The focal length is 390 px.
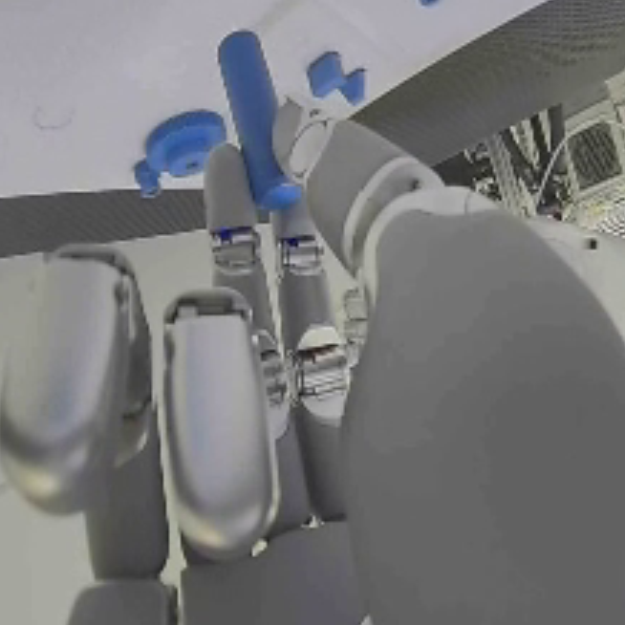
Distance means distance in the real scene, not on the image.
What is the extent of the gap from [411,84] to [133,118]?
9.46 inches

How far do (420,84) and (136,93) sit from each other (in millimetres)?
251

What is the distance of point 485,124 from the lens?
505 millimetres

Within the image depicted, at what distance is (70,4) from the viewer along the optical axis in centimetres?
12.4

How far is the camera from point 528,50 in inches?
12.10

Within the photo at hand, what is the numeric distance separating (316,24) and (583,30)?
0.300 meters

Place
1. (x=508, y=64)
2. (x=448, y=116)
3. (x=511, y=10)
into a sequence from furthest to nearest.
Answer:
(x=448, y=116) > (x=508, y=64) > (x=511, y=10)

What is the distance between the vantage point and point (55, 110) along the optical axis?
0.185 meters

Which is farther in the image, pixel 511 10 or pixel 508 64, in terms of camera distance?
pixel 508 64

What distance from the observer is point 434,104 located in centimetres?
38.6

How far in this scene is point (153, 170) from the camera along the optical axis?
281 millimetres

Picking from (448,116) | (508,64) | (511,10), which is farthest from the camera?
(448,116)

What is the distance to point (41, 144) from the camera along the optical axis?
206 mm

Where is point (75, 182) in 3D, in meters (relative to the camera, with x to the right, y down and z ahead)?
(-0.185, -0.077, 0.266)

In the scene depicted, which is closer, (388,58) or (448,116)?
(388,58)

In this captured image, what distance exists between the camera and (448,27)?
23.8 centimetres

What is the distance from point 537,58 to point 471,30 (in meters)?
0.149

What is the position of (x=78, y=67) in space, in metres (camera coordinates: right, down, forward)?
(-0.122, -0.096, 0.164)

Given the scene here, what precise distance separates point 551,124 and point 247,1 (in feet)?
2.174

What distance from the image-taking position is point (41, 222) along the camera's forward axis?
0.304 metres

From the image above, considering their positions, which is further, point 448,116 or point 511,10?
point 448,116

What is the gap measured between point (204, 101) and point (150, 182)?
0.248ft

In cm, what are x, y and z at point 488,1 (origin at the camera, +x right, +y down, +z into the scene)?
(11.7, -17.5, 21.4)
